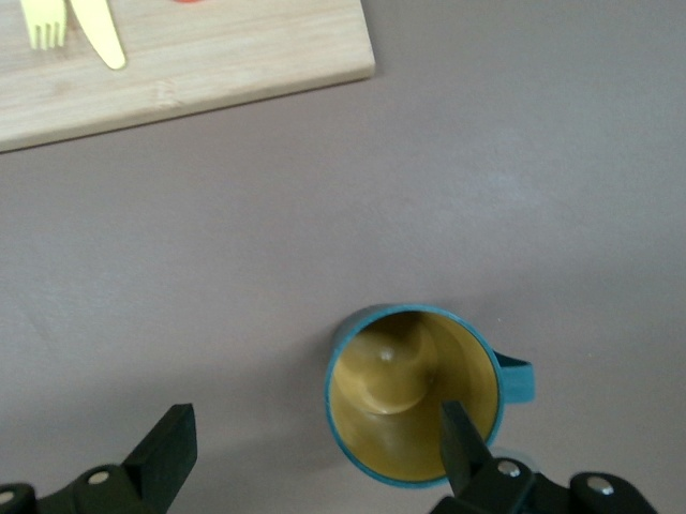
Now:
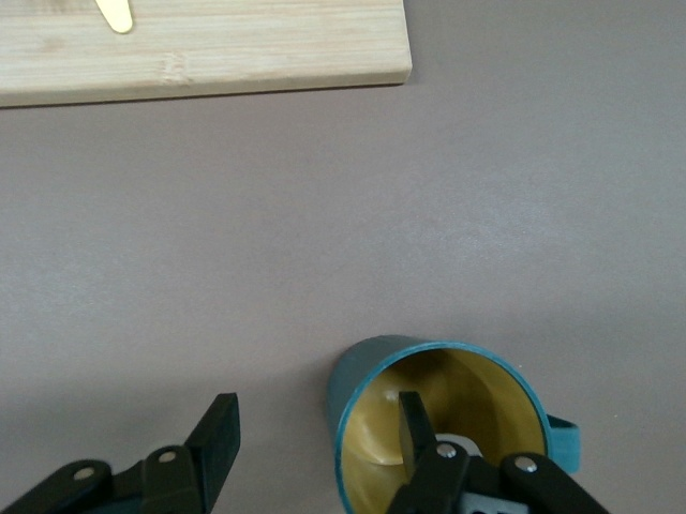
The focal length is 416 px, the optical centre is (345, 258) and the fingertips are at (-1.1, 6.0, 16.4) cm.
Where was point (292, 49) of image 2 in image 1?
[265, 62]
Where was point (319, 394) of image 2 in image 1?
[324, 360]
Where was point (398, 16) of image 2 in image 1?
[357, 17]
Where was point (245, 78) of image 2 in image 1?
[228, 94]
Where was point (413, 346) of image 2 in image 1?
[380, 311]
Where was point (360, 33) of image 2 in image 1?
[324, 38]
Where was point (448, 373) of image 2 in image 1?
[433, 332]
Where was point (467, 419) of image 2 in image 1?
[451, 372]
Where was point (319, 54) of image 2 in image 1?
[290, 62]
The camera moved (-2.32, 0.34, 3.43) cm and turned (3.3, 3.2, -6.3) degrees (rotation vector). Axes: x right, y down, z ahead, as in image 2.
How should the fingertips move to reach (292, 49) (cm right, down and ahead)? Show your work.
In image 1: (265, 62)
Lens distortion: small
Corrected for the turn = (265, 62) rotated by (-3.3, -3.2, 6.3) degrees = (264, 80)
Shift in y = 80 − 49 = 31 px
Pixels from centre = 80 − 258 = -178 px
Depth = (focal length × move down − pixels from centre × move ahead) / shift = (416 × 0.34 − (-178) × 3.43) / 31 = (141.44 − (-610.54)) / 31 = 751.98 / 31 = 24.3 cm
Right of the camera = (x − centre x) × depth / focal length = (292 − 345) × 24.3 / 416 = -3.1 cm
Down from the camera = (y − centre y) × depth / focal length = (49 − 258) × 24.3 / 416 = -12.2 cm
Offset = (right, down, depth) − fingertips = (-3.1, -12.2, 24.3) − (-1.1, 6.0, 16.4) = (-2.0, -18.2, 7.9) cm
Between the fingers? no
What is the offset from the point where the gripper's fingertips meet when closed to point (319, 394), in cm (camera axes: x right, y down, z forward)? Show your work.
In image 1: (324, 360)
Lens distortion: small
Corrected for the turn = (324, 360) rotated by (-3.3, -3.2, 6.3) degrees = (287, 382)
Shift in x = 287 − 319 = -32 px
Pixels from centre = 287 − 345 = -58 px
Depth = (focal length × move right − pixels from centre × move ahead) / shift = (416 × (-2.32) − (-58) × 3.43) / (-32) = (-965.12 − (-198.94)) / (-32) = -766.18 / (-32) = 23.9 cm
Right of the camera = (x − centre x) × depth / focal length = (319 − 345) × 23.9 / 416 = -1.5 cm
Down from the camera = (y − centre y) × depth / focal length = (394 − 258) × 23.9 / 416 = 7.8 cm
Offset = (right, down, depth) − fingertips = (-1.5, 7.8, 23.9) − (-1.1, 6.0, 16.4) = (-0.4, 1.8, 7.5) cm
Between the fingers? no
